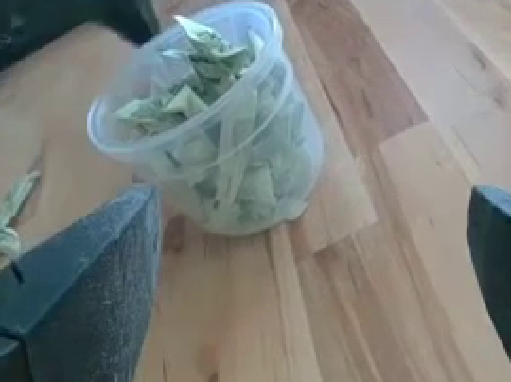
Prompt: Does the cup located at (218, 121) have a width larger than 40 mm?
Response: yes

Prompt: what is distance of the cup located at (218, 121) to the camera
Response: I'd estimate 26.0 cm.

